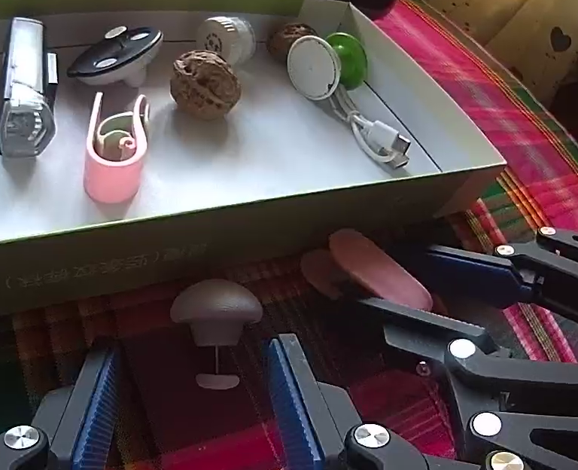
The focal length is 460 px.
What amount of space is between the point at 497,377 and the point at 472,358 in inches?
0.41

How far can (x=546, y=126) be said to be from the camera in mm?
388

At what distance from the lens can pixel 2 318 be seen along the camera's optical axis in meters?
0.116

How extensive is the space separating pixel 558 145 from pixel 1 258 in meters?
0.433

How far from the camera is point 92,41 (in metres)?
0.205

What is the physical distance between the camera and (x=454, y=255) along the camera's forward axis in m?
0.165

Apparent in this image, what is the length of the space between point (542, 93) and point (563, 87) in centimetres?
8.4

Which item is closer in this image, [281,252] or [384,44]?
[281,252]

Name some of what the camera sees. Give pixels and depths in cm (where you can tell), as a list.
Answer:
- black-and-white oval gadget (114,56): 17.9 cm
- small white ribbed cap (225,38): 21.2 cm
- wrinkled brown walnut (205,84): 18.5 cm
- pink U-shaped clip (113,147): 15.7 cm
- clear lens (22,86)
- small grey mushroom-shaped knob (217,312): 12.2 cm

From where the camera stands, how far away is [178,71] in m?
0.183

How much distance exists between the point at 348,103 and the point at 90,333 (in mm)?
176

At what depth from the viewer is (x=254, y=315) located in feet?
0.417

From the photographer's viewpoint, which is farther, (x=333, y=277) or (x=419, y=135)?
(x=419, y=135)

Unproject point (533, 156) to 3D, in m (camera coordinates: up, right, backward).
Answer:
(0.059, 0.196, -0.327)

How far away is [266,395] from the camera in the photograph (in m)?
0.136

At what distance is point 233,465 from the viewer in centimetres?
11.9

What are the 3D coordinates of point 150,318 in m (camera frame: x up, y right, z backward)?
(-0.026, -0.042, -0.136)
